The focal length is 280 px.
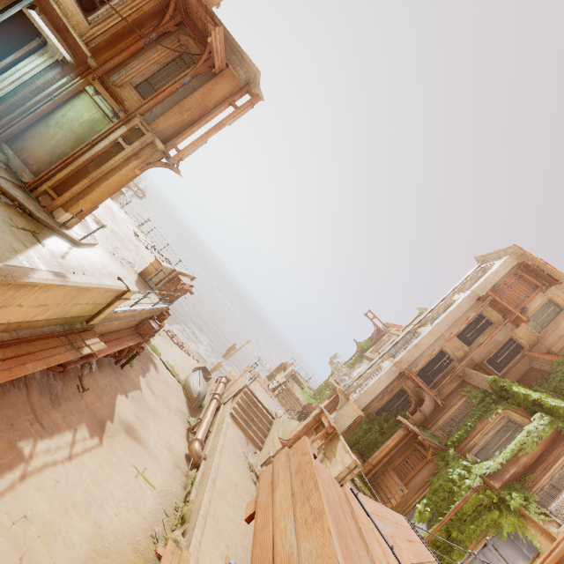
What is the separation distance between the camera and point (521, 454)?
38.5 ft

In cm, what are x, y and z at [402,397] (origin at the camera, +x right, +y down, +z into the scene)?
(805, 770, 1888)

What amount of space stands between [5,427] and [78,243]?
6.30 metres

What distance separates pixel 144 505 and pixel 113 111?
13.0 metres

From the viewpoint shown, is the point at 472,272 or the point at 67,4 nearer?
the point at 67,4

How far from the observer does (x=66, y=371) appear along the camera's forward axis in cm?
866

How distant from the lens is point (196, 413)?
17.7 m

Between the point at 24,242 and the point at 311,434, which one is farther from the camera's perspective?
the point at 311,434

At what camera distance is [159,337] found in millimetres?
24438

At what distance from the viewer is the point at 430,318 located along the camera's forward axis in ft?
71.9

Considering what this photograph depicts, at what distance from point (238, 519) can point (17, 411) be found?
8213 mm

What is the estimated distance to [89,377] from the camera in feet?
32.2

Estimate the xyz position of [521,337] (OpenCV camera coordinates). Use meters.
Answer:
(15.76, 3.69, 18.58)

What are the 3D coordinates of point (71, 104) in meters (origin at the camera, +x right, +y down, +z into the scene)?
(-7.42, -6.27, 9.95)

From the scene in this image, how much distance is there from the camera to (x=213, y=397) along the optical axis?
18.9 m

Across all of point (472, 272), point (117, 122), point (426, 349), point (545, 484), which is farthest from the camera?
point (472, 272)

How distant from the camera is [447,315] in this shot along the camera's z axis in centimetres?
1973

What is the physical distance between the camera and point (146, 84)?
1090 cm

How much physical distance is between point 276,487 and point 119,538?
24.2ft

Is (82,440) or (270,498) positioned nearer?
(270,498)

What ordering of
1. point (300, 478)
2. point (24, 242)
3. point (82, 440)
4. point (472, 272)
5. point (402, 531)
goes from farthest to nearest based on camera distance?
point (472, 272)
point (82, 440)
point (24, 242)
point (402, 531)
point (300, 478)

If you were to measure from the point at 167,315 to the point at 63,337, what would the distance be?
688 cm

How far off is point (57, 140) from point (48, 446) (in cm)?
971
